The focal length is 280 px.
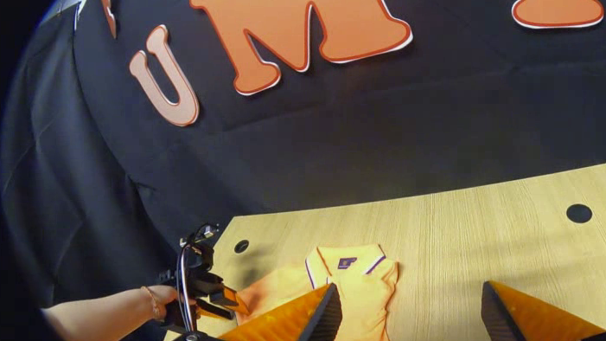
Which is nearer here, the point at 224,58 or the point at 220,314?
the point at 220,314

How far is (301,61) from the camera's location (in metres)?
0.460

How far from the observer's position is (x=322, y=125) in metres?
0.553

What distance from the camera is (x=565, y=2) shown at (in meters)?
0.182

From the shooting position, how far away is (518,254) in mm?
330

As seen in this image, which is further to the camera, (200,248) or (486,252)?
(200,248)

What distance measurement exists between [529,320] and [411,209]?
0.527 m

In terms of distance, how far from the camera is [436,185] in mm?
555

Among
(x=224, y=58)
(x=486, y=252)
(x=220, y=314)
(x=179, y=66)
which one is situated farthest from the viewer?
(x=179, y=66)

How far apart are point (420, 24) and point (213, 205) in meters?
0.903

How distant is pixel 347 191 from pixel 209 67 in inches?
18.45

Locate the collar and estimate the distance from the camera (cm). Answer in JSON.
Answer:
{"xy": [347, 260], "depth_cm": 52.9}

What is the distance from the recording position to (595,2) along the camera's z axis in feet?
0.482

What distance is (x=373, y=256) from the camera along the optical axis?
0.499 meters

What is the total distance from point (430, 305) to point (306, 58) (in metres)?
0.508

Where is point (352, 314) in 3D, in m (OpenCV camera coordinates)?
(0.064, 0.278, 0.414)

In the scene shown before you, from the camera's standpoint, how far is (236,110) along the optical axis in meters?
0.615

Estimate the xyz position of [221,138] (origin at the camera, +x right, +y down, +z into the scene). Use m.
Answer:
(-0.219, -0.093, 0.709)
